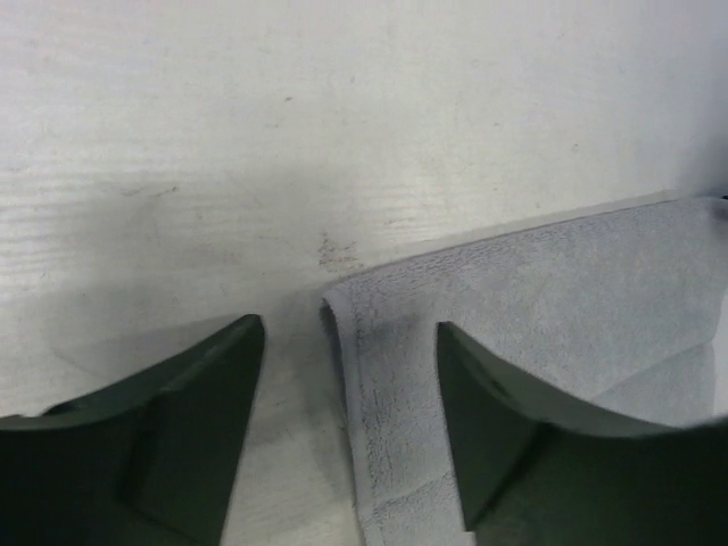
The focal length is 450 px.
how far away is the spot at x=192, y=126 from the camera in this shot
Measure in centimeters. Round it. 14
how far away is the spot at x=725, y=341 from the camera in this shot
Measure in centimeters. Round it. 31
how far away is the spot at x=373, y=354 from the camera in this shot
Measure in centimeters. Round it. 18
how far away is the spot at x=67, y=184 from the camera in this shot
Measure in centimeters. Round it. 13
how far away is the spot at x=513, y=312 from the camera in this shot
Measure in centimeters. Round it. 21
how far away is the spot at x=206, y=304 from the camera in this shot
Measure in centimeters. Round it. 15
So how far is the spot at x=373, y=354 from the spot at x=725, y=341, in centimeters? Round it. 28
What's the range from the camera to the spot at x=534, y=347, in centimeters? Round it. 22
